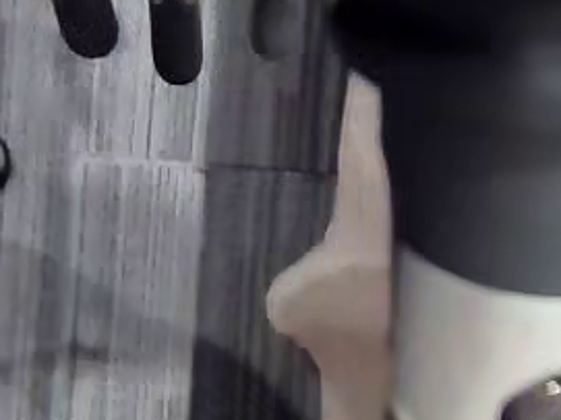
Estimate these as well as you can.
### i need the depth for the point at (25, 123)
(Unit: millimetres) Spell it out.
five hundred thirty-four millimetres

### i need the depth for the point at (464, 286)
(Unit: millimetres) Spell it out.
sixty-five millimetres

### i need the depth for the point at (249, 390)
(Unit: millimetres) Spell it out.
five hundred ninety-two millimetres

### i need the depth for the point at (199, 83)
(Unit: millimetres) Spell it out.
five hundred sixty-eight millimetres

### i need the depth for the point at (210, 303)
(Unit: millimetres) Spell it out.
five hundred eighty-one millimetres

### i need the depth for the point at (311, 133)
(Unit: millimetres) Spell it out.
five hundred ninety-seven millimetres

### In this image, is the point at (46, 79) over 300 millimetres away from the camera? Reply YES or NO.
YES

